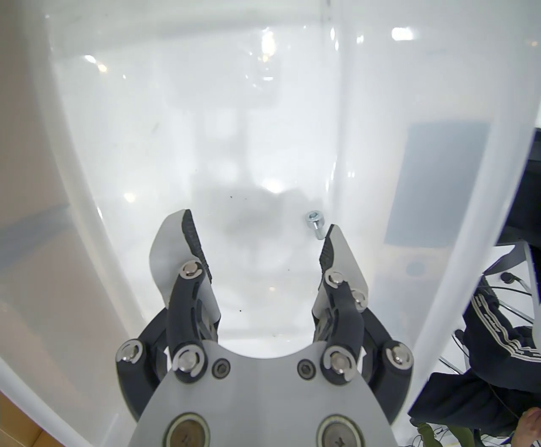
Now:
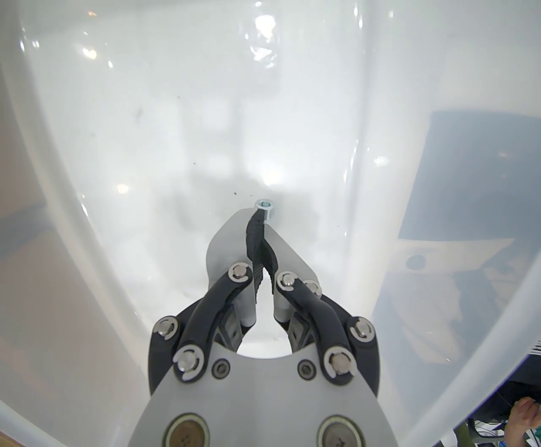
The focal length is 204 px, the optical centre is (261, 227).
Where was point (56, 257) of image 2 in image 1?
[70, 256]
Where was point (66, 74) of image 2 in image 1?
[89, 89]
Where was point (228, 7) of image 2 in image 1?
[233, 36]
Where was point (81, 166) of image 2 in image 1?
[99, 171]
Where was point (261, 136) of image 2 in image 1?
[262, 146]
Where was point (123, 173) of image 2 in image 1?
[137, 178]
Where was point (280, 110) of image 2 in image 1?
[278, 123]
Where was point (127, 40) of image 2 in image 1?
[146, 62]
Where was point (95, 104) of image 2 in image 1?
[115, 116]
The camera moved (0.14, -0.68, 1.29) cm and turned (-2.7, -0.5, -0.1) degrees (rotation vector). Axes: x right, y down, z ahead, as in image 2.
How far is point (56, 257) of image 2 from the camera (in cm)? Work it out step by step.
Same point in image 1: (70, 256)
Lens distortion: too large to triangulate
Depth ≈ 13.0 cm
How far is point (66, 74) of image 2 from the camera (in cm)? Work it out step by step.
Same point in image 1: (89, 89)
Lens distortion: too large to triangulate
Depth ≈ 9.3 cm
